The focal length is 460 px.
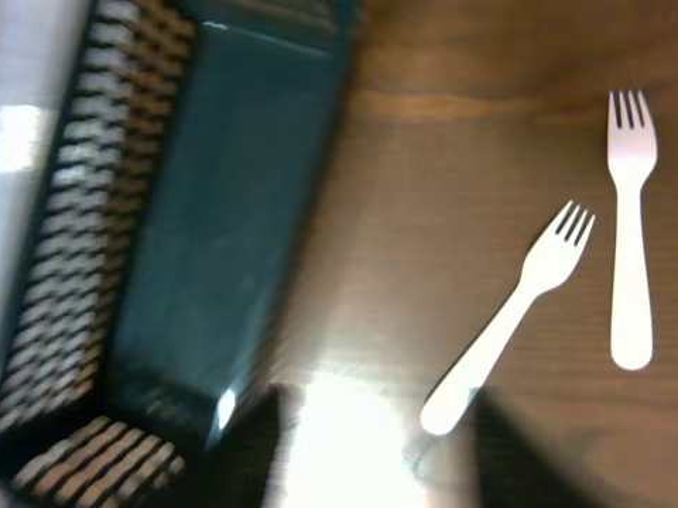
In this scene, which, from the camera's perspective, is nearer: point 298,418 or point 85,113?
point 85,113

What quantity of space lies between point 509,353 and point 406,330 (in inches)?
2.50

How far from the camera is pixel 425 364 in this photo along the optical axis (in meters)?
0.28

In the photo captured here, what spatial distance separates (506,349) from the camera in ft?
0.88

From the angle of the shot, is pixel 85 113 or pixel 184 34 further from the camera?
pixel 184 34

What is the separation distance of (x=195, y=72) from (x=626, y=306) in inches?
11.90

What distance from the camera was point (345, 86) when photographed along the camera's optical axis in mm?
284

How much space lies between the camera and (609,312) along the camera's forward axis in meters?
0.26

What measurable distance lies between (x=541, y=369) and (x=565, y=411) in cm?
2.9

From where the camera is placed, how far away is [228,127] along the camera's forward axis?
29.8 cm

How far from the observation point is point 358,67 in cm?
28.2

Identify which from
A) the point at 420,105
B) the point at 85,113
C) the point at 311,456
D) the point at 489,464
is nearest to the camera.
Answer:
the point at 489,464

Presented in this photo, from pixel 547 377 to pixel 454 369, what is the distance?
2.18 inches

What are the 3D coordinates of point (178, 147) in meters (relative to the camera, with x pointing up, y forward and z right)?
(0.069, 0.306, -0.104)

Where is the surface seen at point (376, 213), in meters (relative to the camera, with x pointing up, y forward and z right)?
(0.025, 0.283, 0.024)

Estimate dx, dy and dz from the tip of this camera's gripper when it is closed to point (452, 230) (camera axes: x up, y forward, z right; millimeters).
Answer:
(49, 179, 62)

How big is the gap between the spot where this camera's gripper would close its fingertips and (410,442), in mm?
210

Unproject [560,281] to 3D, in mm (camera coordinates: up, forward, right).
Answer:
(-16, 261, 131)

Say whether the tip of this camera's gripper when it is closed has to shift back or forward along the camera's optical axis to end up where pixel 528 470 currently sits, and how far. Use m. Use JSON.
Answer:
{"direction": "back", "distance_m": 0.033}

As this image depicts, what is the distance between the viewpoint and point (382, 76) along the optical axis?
27.9cm

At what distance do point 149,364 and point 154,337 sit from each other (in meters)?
0.02

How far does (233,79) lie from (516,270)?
21.3 cm

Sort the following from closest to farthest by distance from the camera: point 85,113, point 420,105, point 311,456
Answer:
point 85,113 < point 420,105 < point 311,456

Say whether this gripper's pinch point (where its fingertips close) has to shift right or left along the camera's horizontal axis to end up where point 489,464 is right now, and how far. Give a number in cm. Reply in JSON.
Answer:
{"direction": "right", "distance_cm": 1.8}

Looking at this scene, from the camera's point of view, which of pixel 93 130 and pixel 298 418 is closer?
pixel 93 130

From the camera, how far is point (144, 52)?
0.26 m

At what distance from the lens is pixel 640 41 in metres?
0.25
